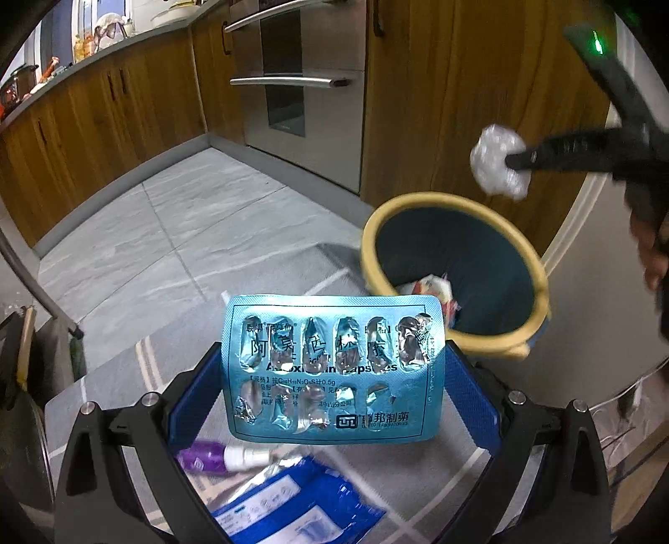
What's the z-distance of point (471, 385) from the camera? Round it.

~8 centimetres

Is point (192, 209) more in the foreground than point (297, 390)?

No

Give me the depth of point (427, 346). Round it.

~10 centimetres

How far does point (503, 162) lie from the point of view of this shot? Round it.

~17 centimetres

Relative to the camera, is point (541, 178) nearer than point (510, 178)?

No

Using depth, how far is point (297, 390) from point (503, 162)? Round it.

~23 centimetres

